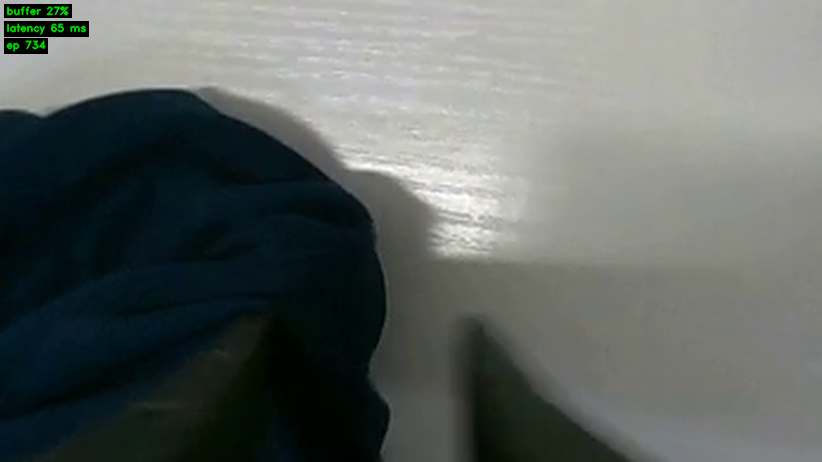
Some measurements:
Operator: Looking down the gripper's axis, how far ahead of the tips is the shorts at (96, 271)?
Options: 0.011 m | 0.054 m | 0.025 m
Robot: 0.025 m
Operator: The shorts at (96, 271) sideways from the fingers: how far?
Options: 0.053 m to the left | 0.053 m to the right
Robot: 0.053 m to the left
